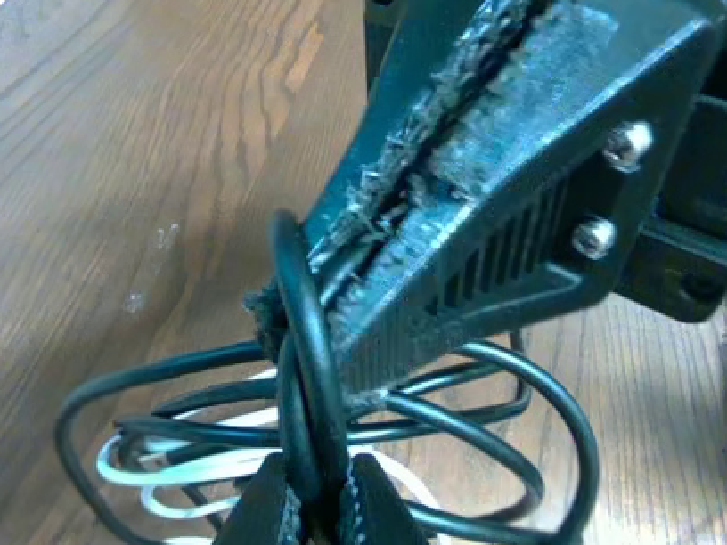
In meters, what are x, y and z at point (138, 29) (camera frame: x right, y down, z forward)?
(-0.237, -0.255, 0.594)

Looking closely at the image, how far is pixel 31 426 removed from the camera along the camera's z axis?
343 millimetres

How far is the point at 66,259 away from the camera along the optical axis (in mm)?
418

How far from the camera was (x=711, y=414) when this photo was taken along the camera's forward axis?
39.8 centimetres

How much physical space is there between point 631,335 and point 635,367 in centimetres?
2.6

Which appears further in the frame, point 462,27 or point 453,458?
point 453,458

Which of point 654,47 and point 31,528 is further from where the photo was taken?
point 31,528

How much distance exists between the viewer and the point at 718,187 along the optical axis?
0.114 m

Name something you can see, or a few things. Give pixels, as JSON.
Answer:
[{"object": "white cable", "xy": [189, 474]}]

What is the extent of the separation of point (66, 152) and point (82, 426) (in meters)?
0.254

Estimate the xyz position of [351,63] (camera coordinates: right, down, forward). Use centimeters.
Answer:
(-1.3, -21.2, 59.0)

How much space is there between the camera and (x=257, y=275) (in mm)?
428

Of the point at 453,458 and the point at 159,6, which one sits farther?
the point at 159,6

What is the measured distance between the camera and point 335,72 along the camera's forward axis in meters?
0.580

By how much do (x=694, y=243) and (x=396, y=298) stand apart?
0.229 feet

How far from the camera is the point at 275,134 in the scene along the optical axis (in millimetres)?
519

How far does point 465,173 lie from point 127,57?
575mm

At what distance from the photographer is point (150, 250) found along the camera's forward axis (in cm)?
43.1
